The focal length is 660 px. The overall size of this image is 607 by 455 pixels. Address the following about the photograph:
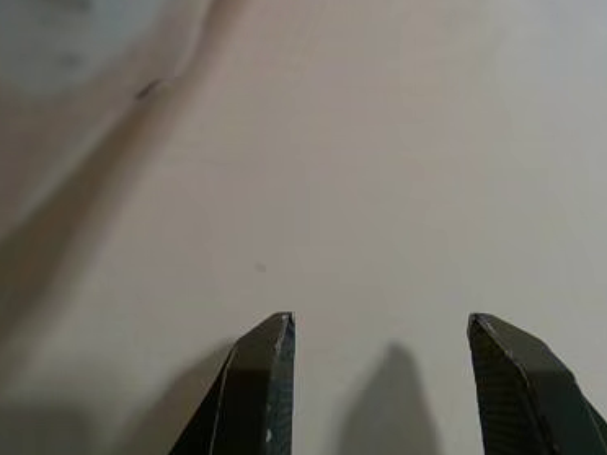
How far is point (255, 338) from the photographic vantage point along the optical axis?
0.308 ft

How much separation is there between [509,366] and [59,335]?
87mm

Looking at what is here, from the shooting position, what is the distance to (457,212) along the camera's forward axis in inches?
5.95

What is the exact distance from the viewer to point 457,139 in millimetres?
164

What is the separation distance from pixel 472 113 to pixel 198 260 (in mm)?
80

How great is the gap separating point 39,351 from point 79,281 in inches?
0.62

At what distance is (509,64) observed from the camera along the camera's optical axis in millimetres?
180

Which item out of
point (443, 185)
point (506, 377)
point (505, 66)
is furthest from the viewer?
point (505, 66)

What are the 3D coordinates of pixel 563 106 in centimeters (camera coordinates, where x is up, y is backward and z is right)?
(3.2, -17.3, 6.8)

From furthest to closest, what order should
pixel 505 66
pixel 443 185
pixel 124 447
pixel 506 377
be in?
pixel 505 66 > pixel 443 185 > pixel 124 447 > pixel 506 377

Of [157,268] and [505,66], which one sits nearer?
[157,268]

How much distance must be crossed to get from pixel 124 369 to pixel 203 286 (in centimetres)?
2.2

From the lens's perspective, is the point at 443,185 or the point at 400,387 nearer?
the point at 400,387

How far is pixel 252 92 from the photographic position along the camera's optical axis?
0.542ft

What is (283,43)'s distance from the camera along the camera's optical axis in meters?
0.175

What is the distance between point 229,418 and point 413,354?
0.059 m

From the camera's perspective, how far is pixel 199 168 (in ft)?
0.496

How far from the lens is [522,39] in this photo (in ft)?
0.607

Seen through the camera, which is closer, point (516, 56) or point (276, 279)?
point (276, 279)

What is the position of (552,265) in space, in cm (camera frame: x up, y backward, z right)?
(-0.8, -14.5, 5.5)

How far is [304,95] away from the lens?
0.167 metres

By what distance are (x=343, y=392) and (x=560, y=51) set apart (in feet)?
0.389

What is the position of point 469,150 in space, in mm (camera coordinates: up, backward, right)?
(19, -162, 41)
